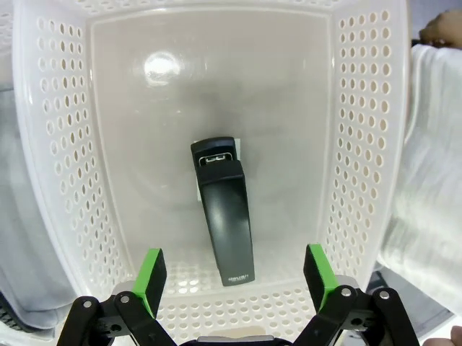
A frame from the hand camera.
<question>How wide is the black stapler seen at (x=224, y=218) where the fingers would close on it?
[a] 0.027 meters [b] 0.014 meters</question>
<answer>a</answer>
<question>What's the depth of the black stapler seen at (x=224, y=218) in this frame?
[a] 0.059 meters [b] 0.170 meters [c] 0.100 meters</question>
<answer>b</answer>
